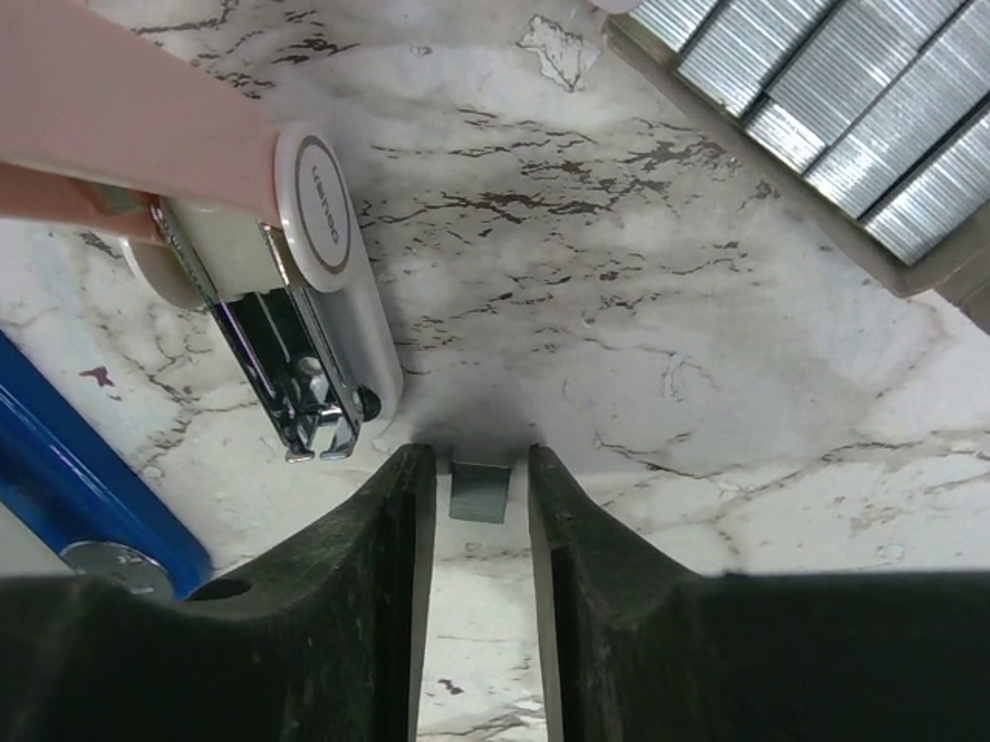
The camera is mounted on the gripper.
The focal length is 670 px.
### How far off is the stapler @ <42, 122> from the hand's fingertips?
Approx. 109 mm.

